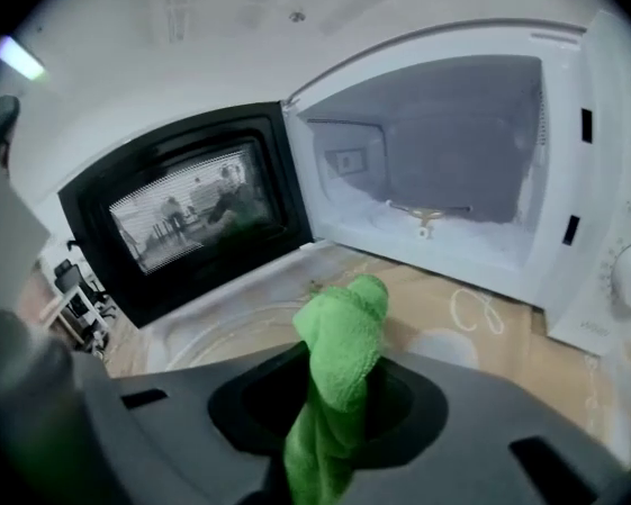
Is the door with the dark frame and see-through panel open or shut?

Open

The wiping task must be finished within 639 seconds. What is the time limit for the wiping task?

639 seconds

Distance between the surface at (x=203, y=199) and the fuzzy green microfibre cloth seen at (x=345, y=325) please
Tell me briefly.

Somewhere around 24.5 cm.

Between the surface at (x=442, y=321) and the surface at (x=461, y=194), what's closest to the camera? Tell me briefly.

The nearer one is the surface at (x=442, y=321).

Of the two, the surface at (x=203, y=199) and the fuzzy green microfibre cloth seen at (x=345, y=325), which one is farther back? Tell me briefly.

It's the surface at (x=203, y=199).

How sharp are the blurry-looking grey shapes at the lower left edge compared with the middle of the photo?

The lower left edge is out of focus, while the middle of the photo is clearer.

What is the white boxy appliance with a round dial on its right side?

It is a microwave oven.

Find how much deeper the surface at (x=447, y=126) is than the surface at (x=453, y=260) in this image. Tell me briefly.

Something like 7.7 cm.

